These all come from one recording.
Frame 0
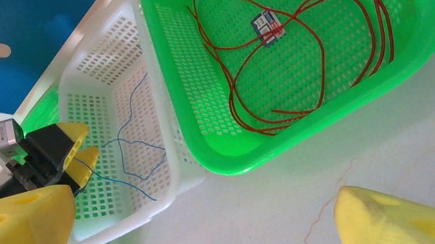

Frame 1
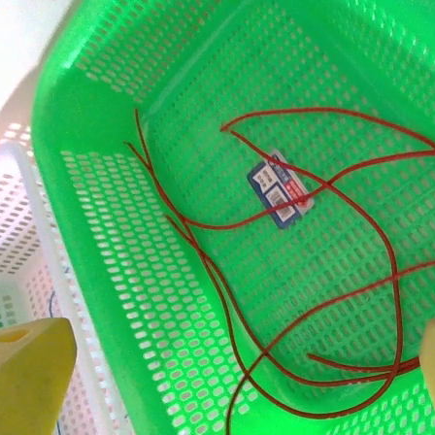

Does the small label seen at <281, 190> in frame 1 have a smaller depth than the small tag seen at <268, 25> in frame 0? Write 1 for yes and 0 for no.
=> 1
